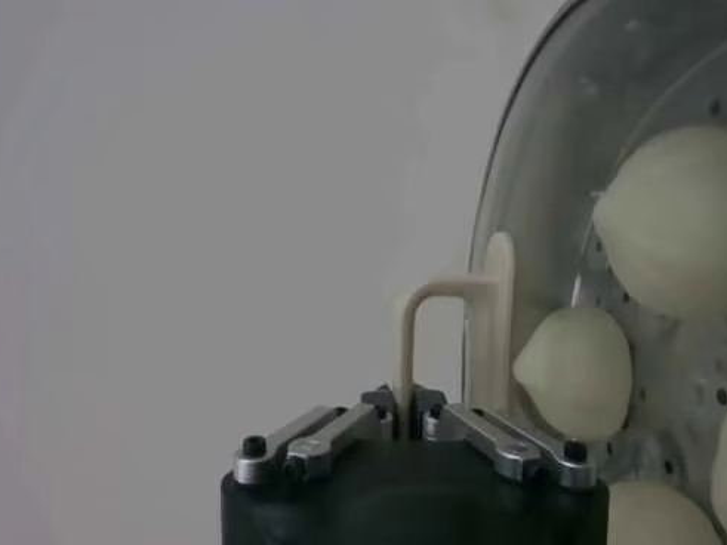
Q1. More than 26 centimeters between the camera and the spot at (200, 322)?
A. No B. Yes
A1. B

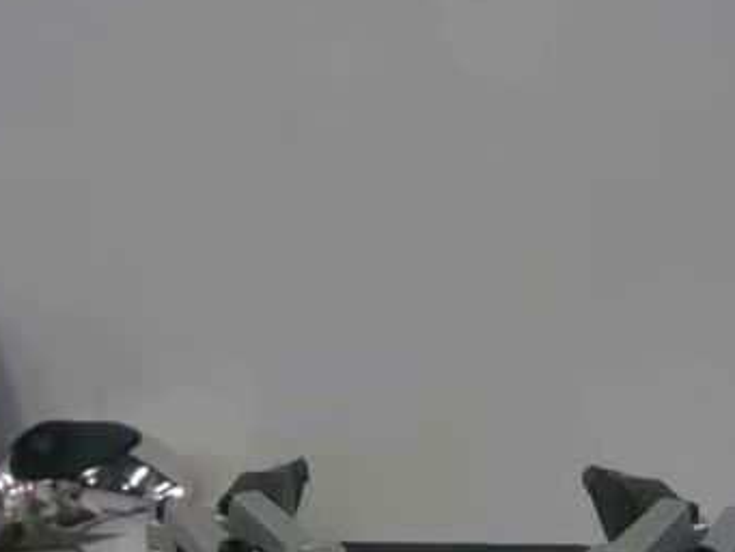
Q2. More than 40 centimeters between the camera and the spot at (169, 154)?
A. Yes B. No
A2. A

